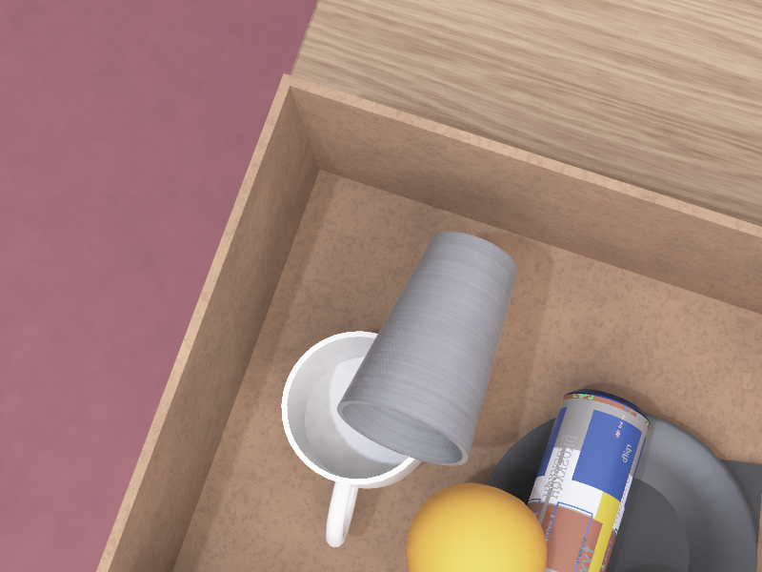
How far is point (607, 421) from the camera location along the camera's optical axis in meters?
0.736

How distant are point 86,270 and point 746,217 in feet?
3.579

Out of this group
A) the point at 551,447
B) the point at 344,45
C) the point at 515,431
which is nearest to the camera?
the point at 551,447

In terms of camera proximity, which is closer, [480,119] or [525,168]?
[525,168]

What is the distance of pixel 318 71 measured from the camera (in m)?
0.864

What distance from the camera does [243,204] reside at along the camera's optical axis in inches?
26.56

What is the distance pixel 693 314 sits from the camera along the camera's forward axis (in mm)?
820

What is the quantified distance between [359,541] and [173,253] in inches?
38.38

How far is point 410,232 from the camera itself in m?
0.839

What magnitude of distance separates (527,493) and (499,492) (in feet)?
0.364

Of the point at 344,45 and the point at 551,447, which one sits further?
the point at 344,45

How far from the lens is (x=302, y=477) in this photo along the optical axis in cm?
81.4

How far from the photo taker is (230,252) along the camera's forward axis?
2.224 ft

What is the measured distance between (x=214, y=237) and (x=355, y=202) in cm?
90.3

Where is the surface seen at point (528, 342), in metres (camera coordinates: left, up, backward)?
(-0.094, -0.036, -0.822)

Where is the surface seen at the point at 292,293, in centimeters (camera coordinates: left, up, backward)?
(5.7, -0.5, -83.5)

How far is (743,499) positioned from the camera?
0.767 metres

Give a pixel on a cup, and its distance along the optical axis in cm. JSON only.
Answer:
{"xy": [434, 353], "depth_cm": 66.0}
